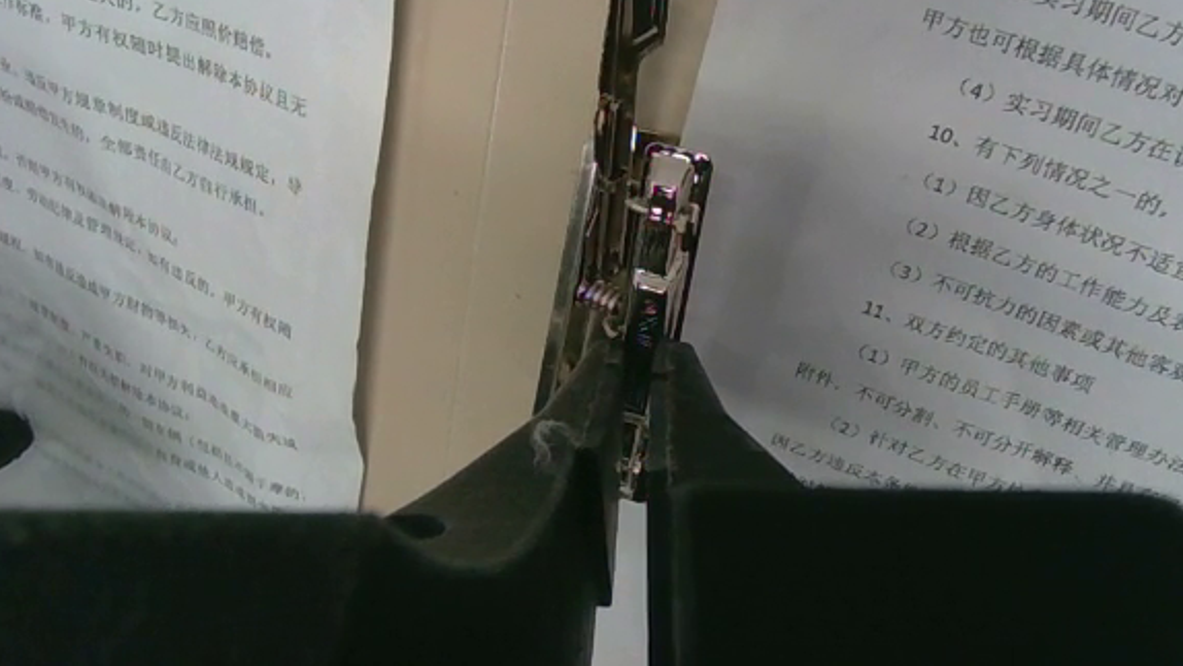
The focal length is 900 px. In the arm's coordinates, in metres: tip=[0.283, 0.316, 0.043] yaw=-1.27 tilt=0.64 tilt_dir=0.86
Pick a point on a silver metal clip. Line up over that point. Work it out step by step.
Silver metal clip: at (654, 196)
Going straight down, the gripper lands at: (684, 313)
Offset right in the picture ~ -0.002 m
Offset up in the picture ~ 0.025 m
Picture right, in the arm's axes = (cos(yaw), sin(yaw)) = (cos(-1.27), sin(-1.27)) = (0.296, -0.955)
Picture up, in the arm's axes = (-sin(yaw), cos(yaw)) = (0.955, 0.296)
Move = offset right * picture right + offset up * picture up = -0.002 * (0.296, -0.955) + 0.025 * (0.955, 0.296) = (0.023, 0.009) m
Goal = tip + move = (0.283, 0.316) + (0.023, 0.009) = (0.306, 0.325) m
Distance to move = sqrt(0.023**2 + 0.009**2) = 0.025 m
Lined up before the move (within 0.02 m)? 0.025 >= 0.02, so no
